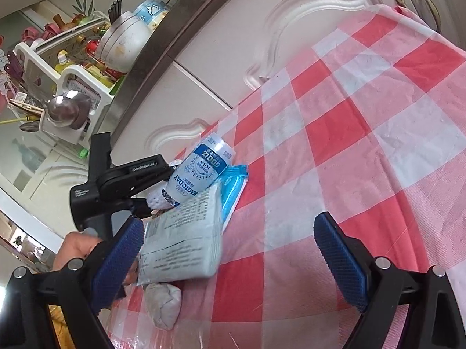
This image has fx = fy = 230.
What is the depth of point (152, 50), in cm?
34.1
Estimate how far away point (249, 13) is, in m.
0.300
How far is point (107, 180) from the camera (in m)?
0.213
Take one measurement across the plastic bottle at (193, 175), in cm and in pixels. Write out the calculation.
True size ≈ 9.7 cm
Edge pixels: (169, 202), (225, 142)
Size in the image = sqrt((225 - 169)^2 + (202 - 142)^2) = 82 px
